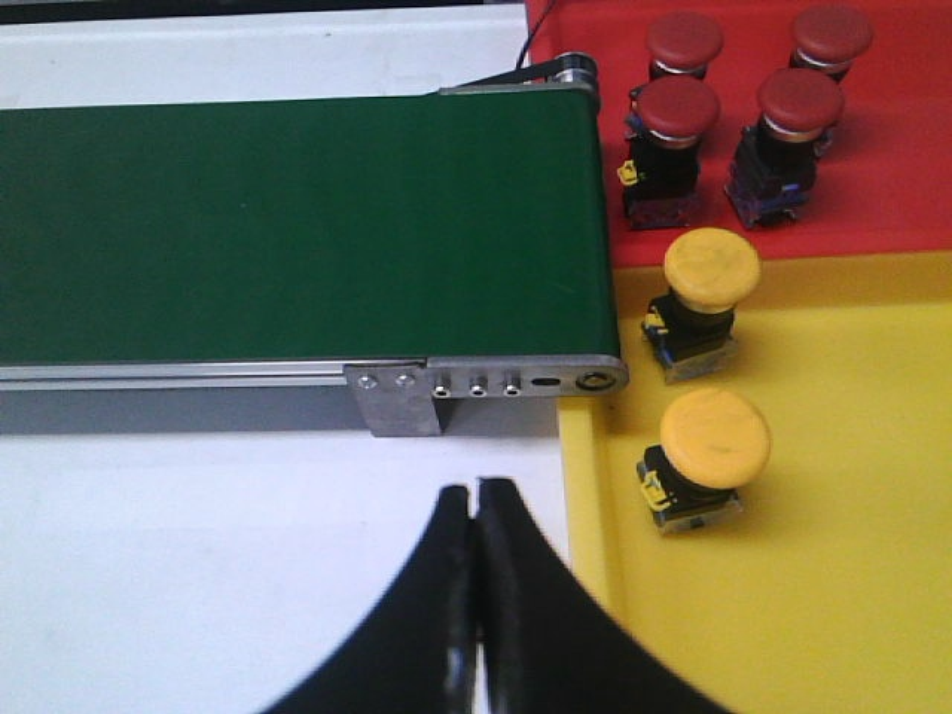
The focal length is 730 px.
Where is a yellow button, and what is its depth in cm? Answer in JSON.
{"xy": [716, 435], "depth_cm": 26.2}
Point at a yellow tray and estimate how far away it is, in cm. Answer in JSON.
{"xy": [808, 603], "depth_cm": 30.3}
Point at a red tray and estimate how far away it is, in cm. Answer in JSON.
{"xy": [881, 200], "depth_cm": 40.2}
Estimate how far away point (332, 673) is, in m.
0.067
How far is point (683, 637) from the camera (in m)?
0.301
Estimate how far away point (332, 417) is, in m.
0.362
